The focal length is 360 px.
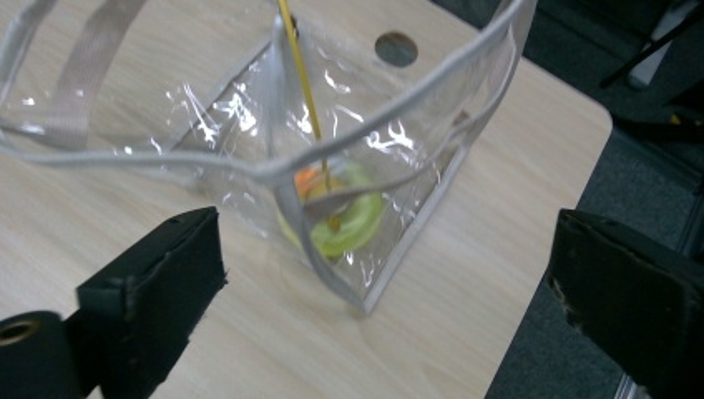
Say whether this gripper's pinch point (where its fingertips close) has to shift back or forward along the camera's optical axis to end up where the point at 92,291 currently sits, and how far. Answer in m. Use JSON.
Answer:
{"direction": "back", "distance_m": 0.055}

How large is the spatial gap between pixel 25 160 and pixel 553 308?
1113mm

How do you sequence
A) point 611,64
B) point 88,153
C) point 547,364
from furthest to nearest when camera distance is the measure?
point 611,64 > point 547,364 > point 88,153

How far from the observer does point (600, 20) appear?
1.25m

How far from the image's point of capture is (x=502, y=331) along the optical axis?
0.33m

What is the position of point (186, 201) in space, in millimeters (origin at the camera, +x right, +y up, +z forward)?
(-152, -3, 332)

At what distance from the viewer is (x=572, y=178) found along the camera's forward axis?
376 millimetres

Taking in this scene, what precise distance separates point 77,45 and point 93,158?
9.9 centimetres

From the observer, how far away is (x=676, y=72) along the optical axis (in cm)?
121.9

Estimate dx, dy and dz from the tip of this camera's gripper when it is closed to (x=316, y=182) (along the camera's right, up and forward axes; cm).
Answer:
(-4.1, 2.2, 22.1)

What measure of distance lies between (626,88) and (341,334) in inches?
53.31

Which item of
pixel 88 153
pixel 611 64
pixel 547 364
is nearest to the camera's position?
pixel 88 153

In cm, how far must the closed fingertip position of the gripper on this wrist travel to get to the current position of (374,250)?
22.3

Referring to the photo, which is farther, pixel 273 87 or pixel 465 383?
pixel 273 87

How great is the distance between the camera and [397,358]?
31.1cm

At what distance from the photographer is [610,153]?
1.11 metres

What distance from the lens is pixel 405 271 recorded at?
0.33 metres

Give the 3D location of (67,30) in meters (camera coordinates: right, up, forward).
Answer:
(-0.296, 0.176, 0.374)

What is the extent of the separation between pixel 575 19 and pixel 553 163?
46.89 inches

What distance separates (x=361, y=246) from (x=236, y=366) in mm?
145

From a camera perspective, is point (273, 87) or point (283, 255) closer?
point (283, 255)

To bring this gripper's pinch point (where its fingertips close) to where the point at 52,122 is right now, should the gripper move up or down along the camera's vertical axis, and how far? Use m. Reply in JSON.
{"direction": "up", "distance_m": 0.062}

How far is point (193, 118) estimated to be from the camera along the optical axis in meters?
0.35

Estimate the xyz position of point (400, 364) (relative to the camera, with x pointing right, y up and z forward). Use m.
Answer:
(0.043, -0.143, 0.310)

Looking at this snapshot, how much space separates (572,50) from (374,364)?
1.32 m

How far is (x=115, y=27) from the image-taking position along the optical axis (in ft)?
0.89
